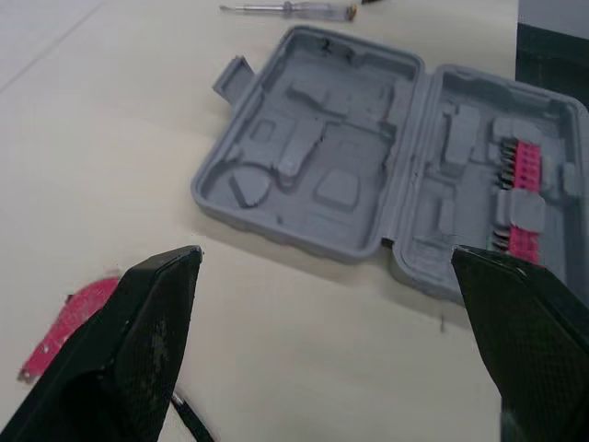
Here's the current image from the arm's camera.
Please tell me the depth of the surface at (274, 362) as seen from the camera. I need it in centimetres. 19.4 centimetres
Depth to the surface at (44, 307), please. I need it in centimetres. 20.7 centimetres
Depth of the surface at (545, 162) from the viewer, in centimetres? 25.6 centimetres
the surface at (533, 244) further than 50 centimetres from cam No
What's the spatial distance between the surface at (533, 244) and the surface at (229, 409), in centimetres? 20.1 centimetres
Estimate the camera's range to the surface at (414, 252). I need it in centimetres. 22.0 centimetres
